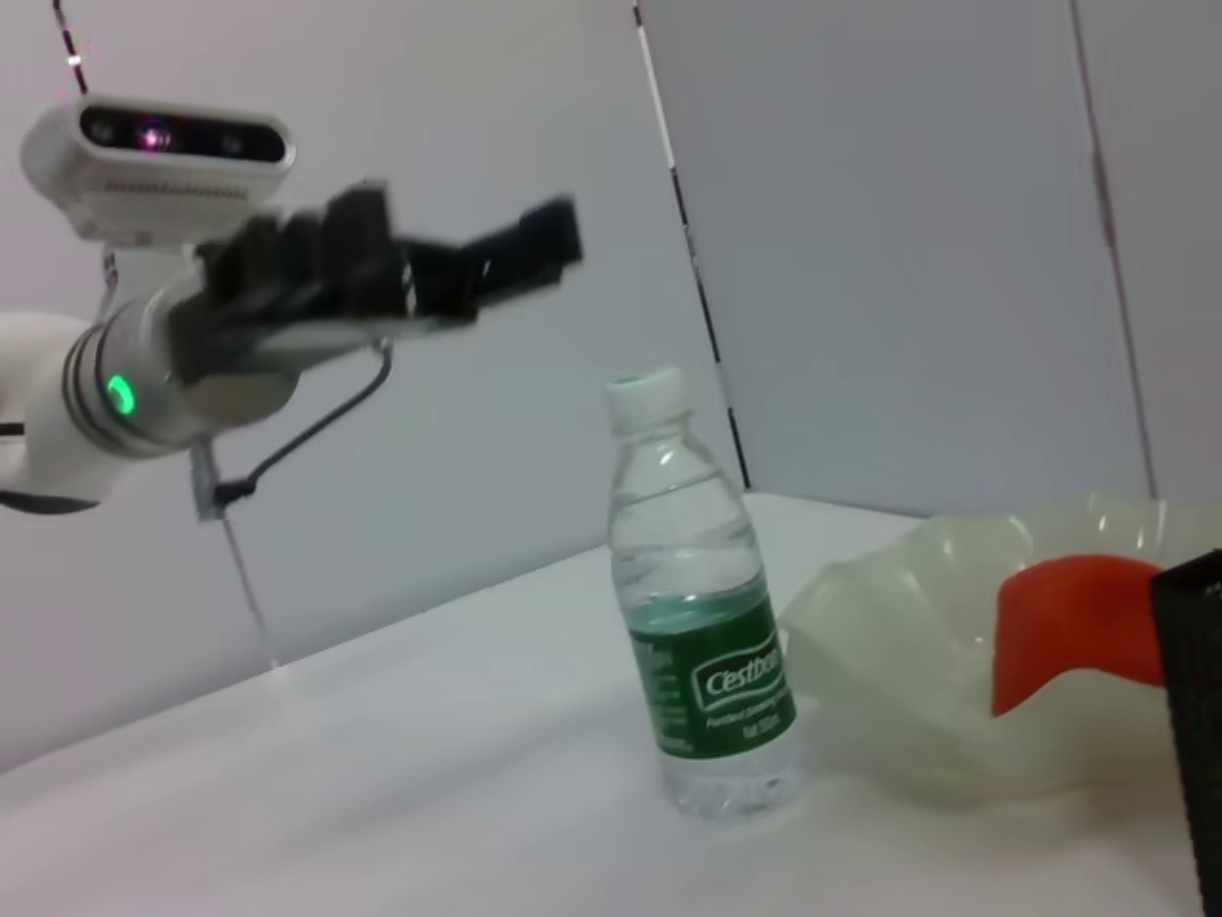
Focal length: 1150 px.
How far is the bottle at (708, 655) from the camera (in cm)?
45.2
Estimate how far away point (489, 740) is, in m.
0.601
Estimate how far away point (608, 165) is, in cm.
91.2
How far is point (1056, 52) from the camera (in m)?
0.579
